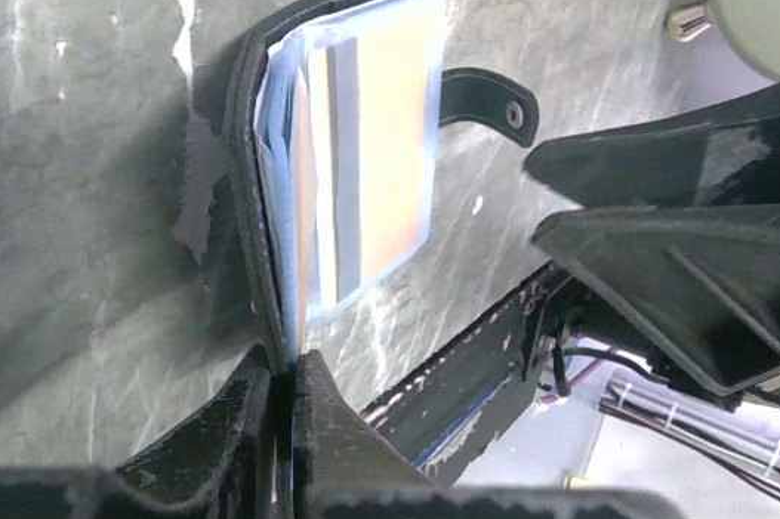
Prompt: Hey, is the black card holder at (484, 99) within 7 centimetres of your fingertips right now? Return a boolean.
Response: false

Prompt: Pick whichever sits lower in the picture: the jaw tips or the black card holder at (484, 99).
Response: the jaw tips

